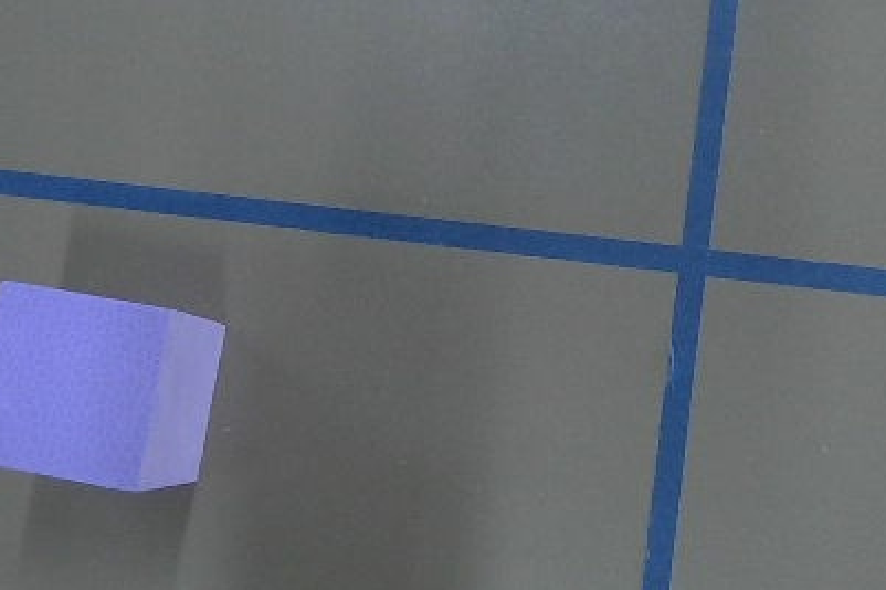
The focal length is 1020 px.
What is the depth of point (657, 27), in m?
0.387
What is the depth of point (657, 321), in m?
0.378
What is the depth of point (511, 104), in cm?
39.0
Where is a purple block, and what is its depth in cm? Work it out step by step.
Location: (98, 383)
Endpoints: (78, 480), (113, 299)
Size in pixels = √((113 - 78)² + (480 - 299)²) = 184 px
Real size ≈ 5.9 cm
Depth = focal length × real size / size in pixels = 1020 × 5.9 / 184 = 32.7 cm
